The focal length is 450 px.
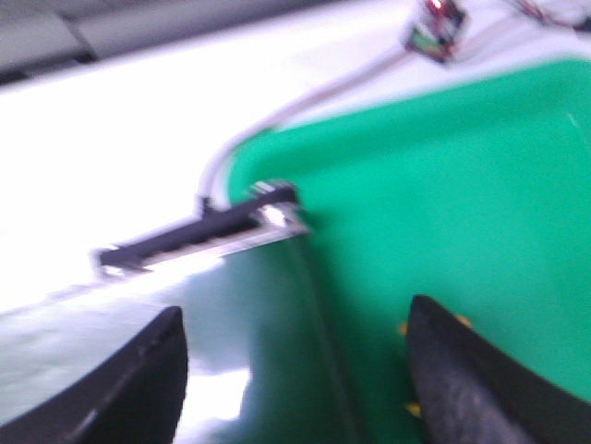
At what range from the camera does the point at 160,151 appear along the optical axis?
314 mm

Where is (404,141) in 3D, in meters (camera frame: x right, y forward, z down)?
(0.073, 0.298, -0.045)

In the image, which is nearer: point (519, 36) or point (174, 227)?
point (174, 227)

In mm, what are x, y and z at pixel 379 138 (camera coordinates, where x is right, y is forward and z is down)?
(55, 291, -47)

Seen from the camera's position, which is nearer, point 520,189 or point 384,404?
point 384,404

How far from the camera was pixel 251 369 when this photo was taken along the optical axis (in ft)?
0.67

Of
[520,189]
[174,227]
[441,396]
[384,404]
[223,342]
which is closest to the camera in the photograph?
[441,396]

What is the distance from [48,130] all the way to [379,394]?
0.28 metres

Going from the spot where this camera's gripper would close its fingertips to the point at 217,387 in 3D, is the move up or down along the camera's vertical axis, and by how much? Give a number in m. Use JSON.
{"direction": "down", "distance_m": 0.045}

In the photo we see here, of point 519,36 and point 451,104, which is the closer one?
point 451,104

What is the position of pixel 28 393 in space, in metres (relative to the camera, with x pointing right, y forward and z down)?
(-0.117, 0.202, 0.080)

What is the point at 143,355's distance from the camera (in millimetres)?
87

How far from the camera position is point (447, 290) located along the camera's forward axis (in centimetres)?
27.6

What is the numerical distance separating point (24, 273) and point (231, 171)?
14.2 cm

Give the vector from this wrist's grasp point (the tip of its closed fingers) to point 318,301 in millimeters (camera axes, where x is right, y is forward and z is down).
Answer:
(9, 97, 10)

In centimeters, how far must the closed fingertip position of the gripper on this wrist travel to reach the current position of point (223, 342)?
10.1

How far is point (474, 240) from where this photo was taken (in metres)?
0.28

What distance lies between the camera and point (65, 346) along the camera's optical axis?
20.8 cm

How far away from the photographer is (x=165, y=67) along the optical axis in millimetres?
337

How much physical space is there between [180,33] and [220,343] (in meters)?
0.24

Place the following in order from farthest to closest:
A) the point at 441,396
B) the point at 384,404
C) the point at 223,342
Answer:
the point at 384,404 > the point at 223,342 > the point at 441,396

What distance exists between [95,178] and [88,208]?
23 millimetres

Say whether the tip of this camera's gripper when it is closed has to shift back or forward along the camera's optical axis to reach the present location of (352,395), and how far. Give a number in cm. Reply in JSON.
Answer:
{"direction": "forward", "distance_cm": 8.8}

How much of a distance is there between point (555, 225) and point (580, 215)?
0.69 inches

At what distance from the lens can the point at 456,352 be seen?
85 millimetres

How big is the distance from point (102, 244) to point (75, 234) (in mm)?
20

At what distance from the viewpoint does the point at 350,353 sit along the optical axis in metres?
0.26
